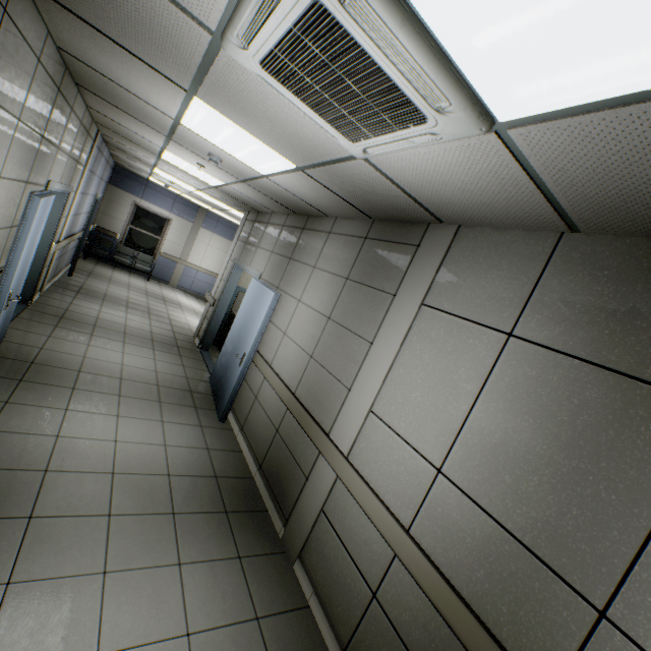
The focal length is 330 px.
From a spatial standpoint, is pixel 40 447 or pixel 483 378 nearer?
pixel 483 378

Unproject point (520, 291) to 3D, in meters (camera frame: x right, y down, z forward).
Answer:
(1.25, -0.22, 2.10)

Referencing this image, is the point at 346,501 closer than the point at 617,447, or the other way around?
the point at 617,447

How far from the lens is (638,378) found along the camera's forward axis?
1.54 metres

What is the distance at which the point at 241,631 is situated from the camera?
7.39 feet

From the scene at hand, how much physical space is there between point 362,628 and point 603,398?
2163mm

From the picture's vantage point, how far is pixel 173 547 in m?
2.61

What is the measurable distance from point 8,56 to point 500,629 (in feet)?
14.6

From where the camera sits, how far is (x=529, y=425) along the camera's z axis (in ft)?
6.01

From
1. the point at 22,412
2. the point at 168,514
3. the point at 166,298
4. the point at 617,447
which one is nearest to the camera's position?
the point at 617,447

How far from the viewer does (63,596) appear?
2.00 m

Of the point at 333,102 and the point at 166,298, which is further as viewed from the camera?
the point at 166,298

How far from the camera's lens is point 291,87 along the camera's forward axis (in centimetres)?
166

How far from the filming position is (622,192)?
1.41m

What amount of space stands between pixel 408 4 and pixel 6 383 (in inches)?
190

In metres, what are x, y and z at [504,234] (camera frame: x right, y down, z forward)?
(1.26, -0.64, 2.30)

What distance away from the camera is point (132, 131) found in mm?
4707

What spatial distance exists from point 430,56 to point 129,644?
3.31 meters

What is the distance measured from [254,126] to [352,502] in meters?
3.08

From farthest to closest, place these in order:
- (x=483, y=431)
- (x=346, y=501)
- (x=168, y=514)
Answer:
1. (x=168, y=514)
2. (x=346, y=501)
3. (x=483, y=431)

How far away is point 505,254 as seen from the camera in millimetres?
2252

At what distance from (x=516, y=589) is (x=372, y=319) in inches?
81.8

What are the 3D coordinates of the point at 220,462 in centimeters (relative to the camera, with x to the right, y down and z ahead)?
(-126, 163, 388)
